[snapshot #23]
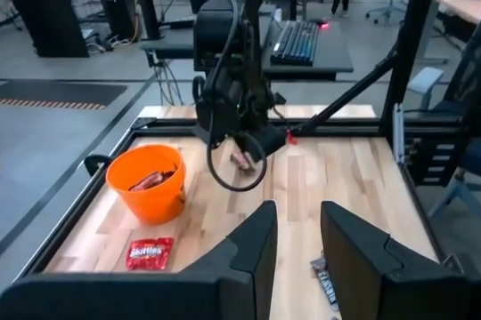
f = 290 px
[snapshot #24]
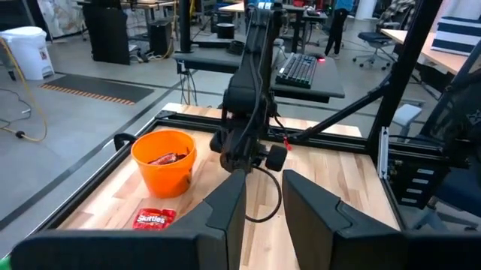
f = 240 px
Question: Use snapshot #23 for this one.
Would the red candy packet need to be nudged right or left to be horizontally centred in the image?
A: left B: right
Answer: B

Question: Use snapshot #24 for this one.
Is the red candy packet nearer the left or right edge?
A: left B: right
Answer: A

